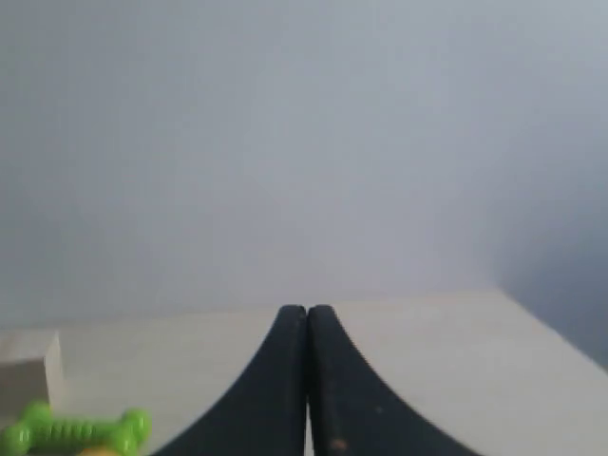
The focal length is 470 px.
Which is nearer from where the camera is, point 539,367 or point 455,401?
point 455,401

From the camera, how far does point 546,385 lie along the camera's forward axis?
52.5 centimetres

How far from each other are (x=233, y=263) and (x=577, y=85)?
22.26 inches

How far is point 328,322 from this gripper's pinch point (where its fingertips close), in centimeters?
1.7

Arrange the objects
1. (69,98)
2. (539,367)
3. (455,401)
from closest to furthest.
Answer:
1. (455,401)
2. (539,367)
3. (69,98)

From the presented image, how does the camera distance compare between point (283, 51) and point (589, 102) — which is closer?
point (283, 51)

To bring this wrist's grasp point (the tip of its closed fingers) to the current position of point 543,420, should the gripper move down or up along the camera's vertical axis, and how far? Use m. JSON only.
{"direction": "down", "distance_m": 0.176}

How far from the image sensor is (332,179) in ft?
2.23

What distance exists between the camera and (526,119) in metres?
0.69

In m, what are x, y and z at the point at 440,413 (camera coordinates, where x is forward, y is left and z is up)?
(0.483, -0.141, -0.209)

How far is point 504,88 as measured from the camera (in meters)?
0.67

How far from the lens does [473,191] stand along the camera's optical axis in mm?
713

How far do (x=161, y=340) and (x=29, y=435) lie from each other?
0.21m

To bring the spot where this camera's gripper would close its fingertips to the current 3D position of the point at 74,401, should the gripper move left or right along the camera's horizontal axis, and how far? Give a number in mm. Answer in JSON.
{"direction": "left", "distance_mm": 250}

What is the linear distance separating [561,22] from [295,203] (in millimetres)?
448

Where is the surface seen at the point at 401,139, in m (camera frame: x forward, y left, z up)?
(0.676, -0.143, 0.102)

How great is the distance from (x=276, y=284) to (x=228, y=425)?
25.66 inches

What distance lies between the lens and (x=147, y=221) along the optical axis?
66.3 centimetres

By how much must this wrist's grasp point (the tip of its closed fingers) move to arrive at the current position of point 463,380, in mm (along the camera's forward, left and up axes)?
(416, -181, -160)

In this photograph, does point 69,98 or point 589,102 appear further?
point 589,102

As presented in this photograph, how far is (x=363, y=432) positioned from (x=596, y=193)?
2.672ft

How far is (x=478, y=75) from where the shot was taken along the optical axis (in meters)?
0.66

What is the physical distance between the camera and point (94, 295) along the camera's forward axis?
0.68m

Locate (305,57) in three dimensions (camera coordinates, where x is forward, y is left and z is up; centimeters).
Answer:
(62.5, -0.4, 20.3)

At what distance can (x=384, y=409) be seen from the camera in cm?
7.2

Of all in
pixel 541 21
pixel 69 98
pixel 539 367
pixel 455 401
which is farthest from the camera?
pixel 541 21

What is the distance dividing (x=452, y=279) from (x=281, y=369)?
71.3 cm
